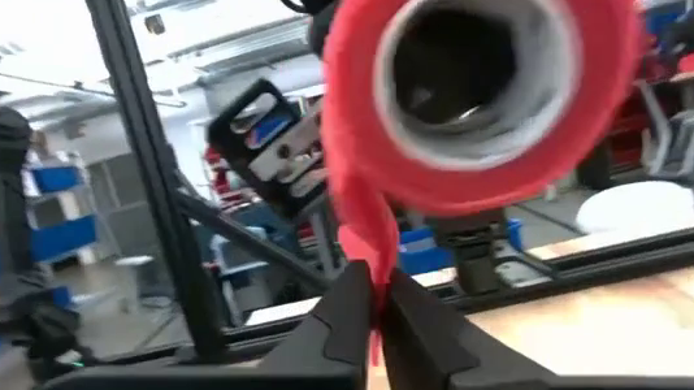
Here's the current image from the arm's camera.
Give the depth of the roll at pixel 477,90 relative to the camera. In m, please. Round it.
0.09 meters
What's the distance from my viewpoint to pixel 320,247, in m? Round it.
2.45 meters
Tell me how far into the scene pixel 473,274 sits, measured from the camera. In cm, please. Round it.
51 centimeters
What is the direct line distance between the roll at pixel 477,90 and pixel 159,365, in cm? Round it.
58 centimeters
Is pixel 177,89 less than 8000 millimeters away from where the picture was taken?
Yes
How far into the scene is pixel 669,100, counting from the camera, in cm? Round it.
328 centimeters
